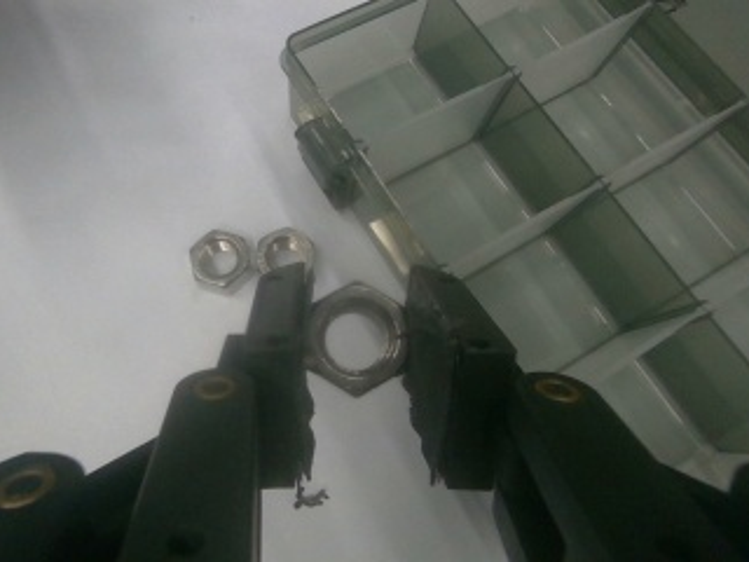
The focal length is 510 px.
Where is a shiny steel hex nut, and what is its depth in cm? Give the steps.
Position in the image: (218, 242)
Edge pixels: (190, 259), (249, 259)
Span in the image = 249 - 190 = 59 px
Physical span ~ 2.1 cm
Distance = focal length * physical span / span in the image = 510 * 2.1 / 59 = 18.2 cm
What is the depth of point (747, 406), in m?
0.151
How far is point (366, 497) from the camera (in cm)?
17.2
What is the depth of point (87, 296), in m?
0.190
